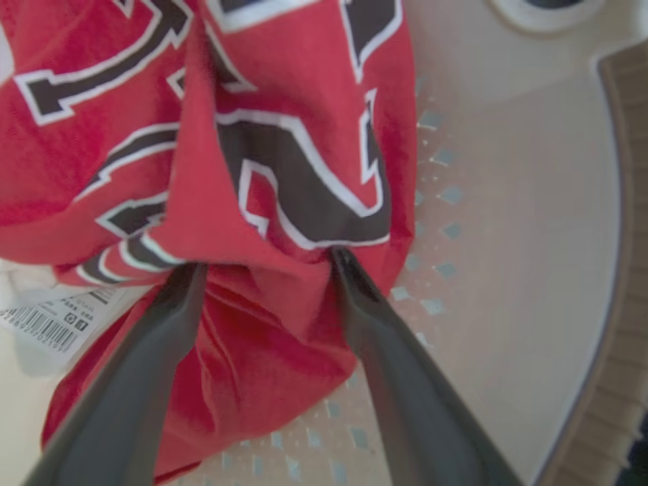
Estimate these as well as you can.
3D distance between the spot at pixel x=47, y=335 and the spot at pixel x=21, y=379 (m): 0.025
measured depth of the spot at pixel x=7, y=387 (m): 0.141
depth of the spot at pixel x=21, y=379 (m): 0.143
